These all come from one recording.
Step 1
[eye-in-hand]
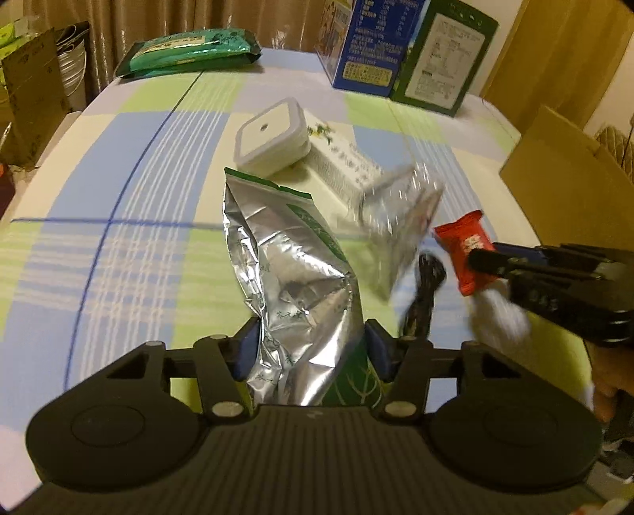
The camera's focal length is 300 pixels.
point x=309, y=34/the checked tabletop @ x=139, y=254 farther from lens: point x=309, y=34
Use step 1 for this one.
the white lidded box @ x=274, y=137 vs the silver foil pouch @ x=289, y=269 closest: silver foil pouch
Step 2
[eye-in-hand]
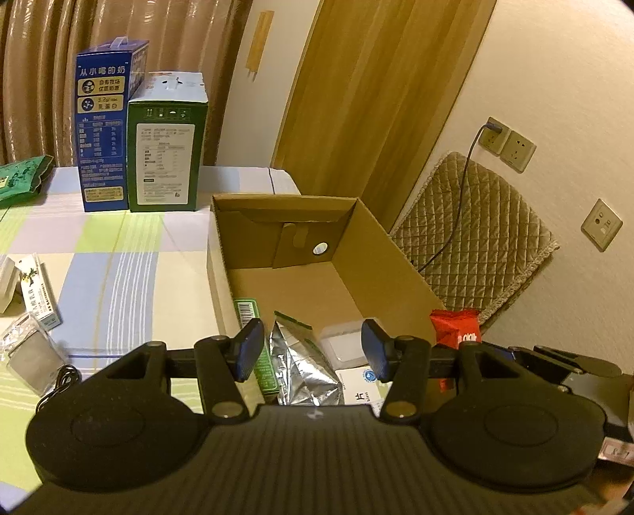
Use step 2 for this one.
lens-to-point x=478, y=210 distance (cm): 66
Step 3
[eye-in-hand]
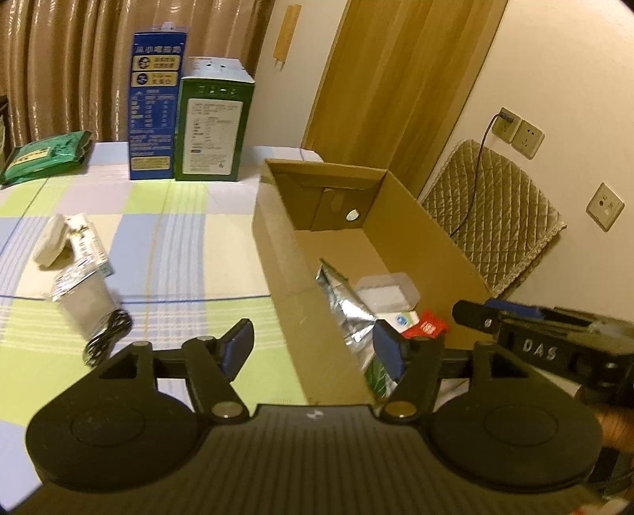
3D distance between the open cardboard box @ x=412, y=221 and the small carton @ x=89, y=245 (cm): 45
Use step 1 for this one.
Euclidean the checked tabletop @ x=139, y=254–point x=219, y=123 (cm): 17
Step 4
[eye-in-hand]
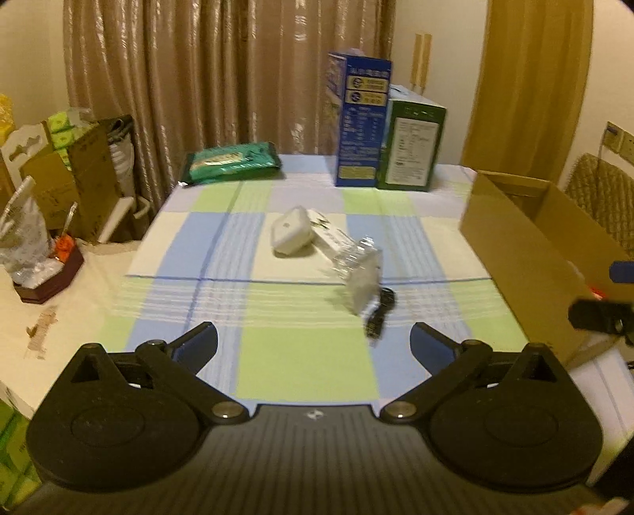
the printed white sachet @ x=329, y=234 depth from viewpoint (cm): 43
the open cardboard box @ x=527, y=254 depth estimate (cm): 32
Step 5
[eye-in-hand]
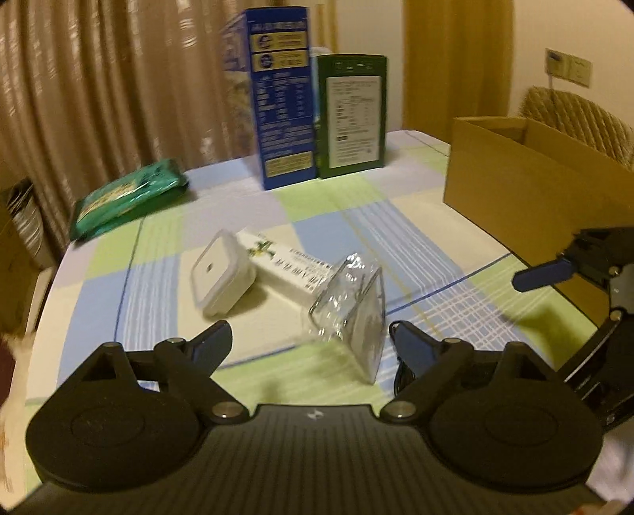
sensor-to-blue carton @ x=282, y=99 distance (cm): 36
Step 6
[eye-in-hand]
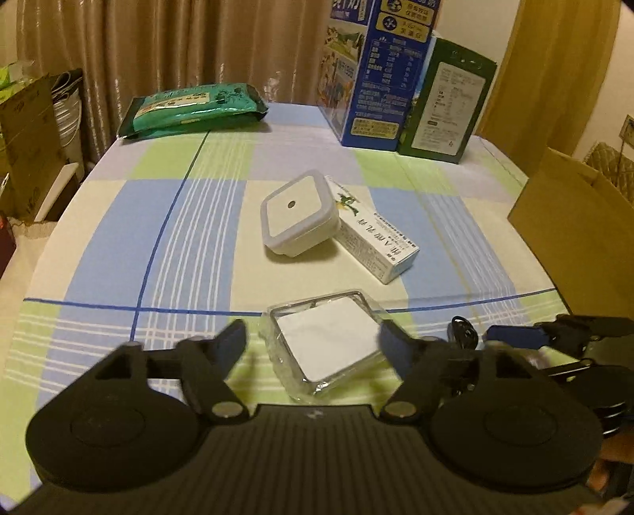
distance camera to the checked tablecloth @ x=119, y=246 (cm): 22
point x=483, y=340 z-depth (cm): 21
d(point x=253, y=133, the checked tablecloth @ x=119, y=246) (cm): 26
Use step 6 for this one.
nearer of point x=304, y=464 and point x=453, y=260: point x=304, y=464
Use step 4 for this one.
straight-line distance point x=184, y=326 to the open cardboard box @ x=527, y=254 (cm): 45
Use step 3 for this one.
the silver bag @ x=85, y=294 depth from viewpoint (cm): 24
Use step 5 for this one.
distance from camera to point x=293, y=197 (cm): 42
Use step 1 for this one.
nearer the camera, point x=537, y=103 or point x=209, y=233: point x=209, y=233
